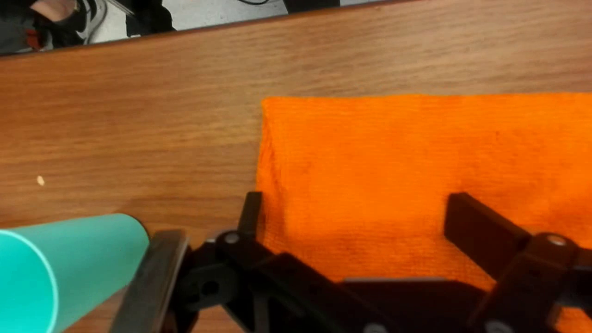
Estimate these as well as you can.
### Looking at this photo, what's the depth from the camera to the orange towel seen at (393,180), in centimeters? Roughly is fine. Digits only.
17

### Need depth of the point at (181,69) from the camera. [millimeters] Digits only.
191

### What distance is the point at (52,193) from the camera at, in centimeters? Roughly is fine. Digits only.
21

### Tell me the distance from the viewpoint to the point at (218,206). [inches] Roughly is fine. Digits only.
8

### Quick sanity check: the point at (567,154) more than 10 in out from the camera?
No.

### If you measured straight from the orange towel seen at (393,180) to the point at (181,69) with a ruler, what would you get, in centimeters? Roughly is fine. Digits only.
13

